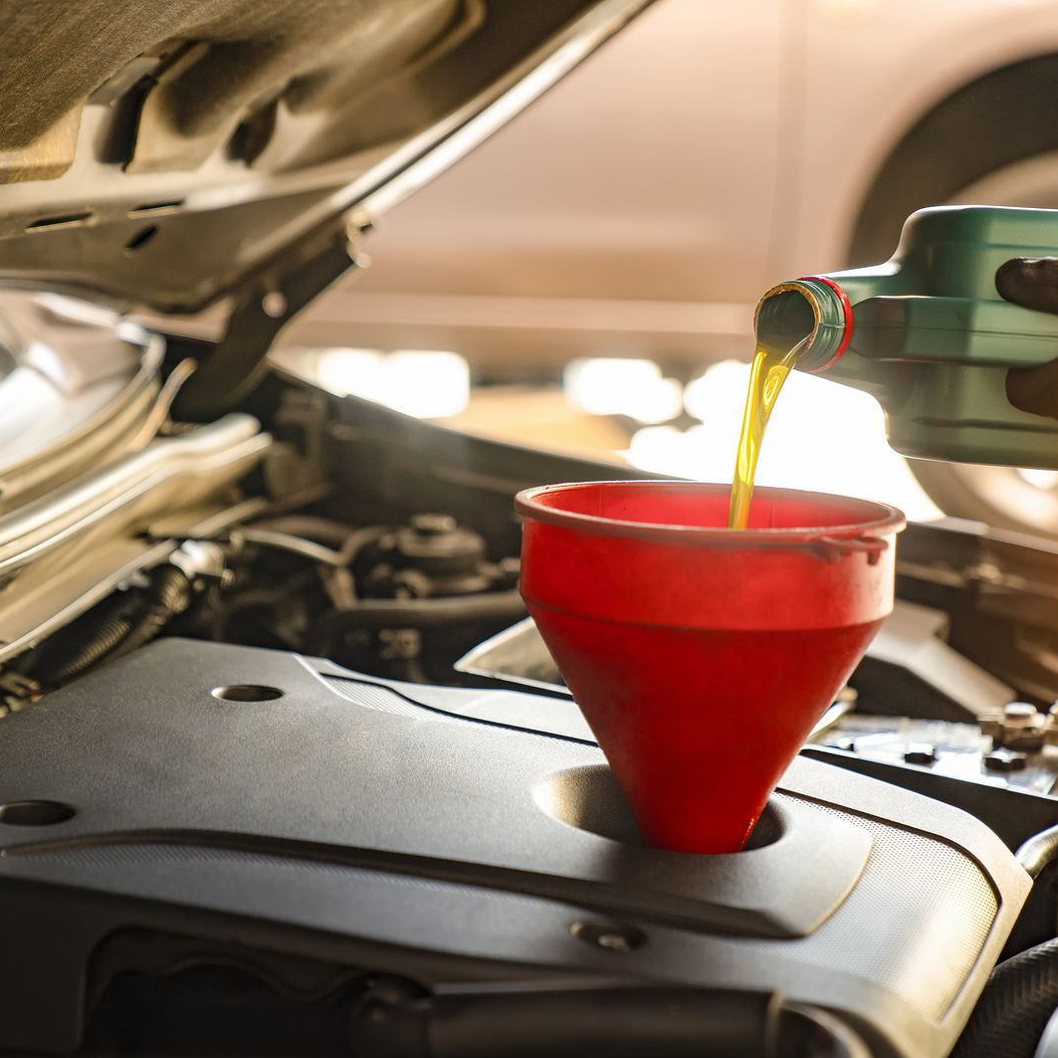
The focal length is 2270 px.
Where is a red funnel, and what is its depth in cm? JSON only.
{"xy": [703, 634], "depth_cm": 102.3}
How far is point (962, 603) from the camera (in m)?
1.63
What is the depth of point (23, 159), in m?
1.25
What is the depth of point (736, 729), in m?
1.05
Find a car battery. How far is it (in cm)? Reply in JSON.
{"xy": [977, 791], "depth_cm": 123.4}
